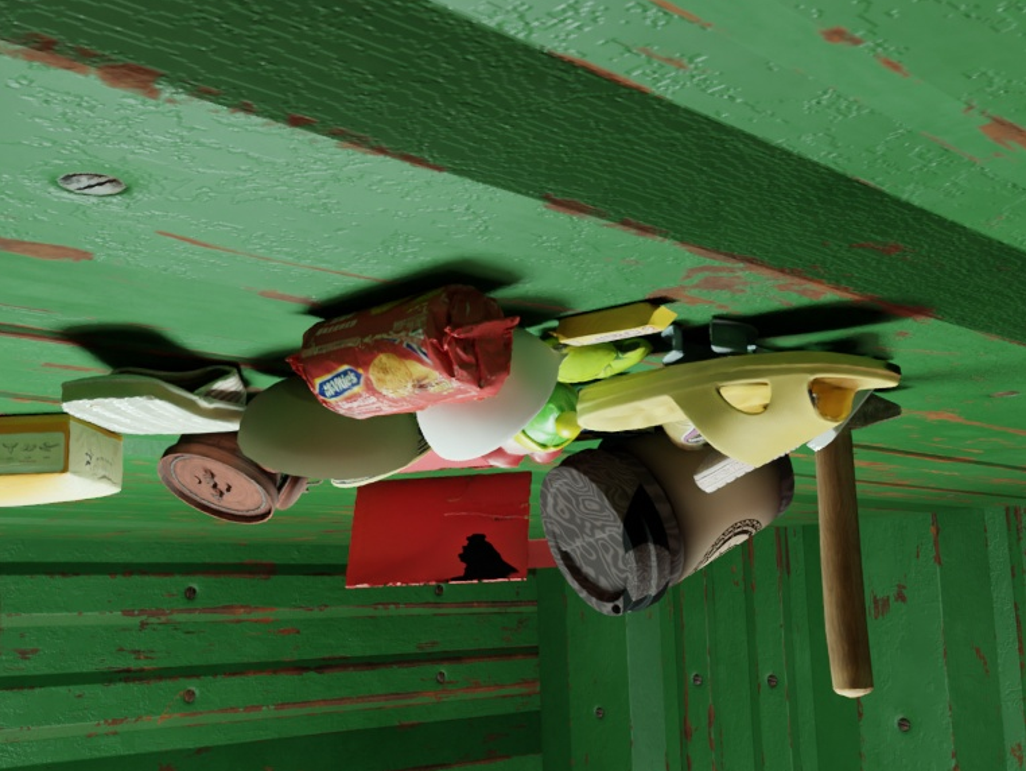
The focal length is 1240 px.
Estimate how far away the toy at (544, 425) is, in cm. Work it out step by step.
Opposite edges: (496, 467), (579, 386)
Physical size ≈ 10.5 cm
Apparent size = √((579 − 496)² + (467 − 386)²) = 116 px
Distance = focal length × physical size ÷ apparent size = 1240 × 10.5 ÷ 116 = 112.2 cm
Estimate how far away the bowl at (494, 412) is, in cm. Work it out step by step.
Opposite edges: (435, 453), (558, 349)
Physical size ≈ 11.7 cm
Apparent size = √((558 − 435)² + (453 − 349)²) = 161 px
Distance = focal length × physical size ÷ apparent size = 1240 × 11.7 ÷ 161 = 90.1 cm
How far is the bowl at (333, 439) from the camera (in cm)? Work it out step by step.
Opposite edges: (248, 403), (418, 457)
Physical size ≈ 15.0 cm
Apparent size = √((418 − 248)² + (457 − 403)²) = 178 px
Distance = focal length × physical size ÷ apparent size = 1240 × 15.0 ÷ 178 = 104.5 cm
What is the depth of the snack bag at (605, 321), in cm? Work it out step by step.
Opposite edges: (549, 336), (674, 312)
Physical size ≈ 9.2 cm
Apparent size = √((674 − 549)² + (336 − 312)²) = 127 px
Distance = focal length × physical size ÷ apparent size = 1240 × 9.2 ÷ 127 = 89.8 cm
